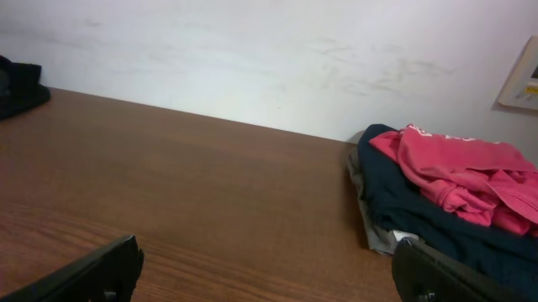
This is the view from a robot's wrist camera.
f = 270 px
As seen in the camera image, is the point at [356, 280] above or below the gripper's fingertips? Below
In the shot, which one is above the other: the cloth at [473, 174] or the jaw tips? The cloth at [473, 174]
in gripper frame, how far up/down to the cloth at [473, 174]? Down: 0.096 m
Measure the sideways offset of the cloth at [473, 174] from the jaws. Right: 0.256 m
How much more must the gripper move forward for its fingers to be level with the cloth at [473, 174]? Around 0.223 m
